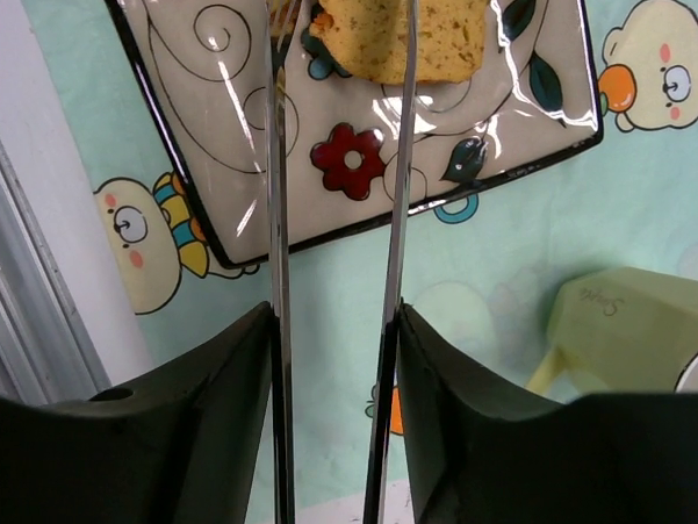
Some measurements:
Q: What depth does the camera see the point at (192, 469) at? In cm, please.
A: around 7.3 cm
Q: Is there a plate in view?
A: yes
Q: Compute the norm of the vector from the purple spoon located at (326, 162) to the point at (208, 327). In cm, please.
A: not visible
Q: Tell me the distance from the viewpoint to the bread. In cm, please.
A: around 20.4 cm
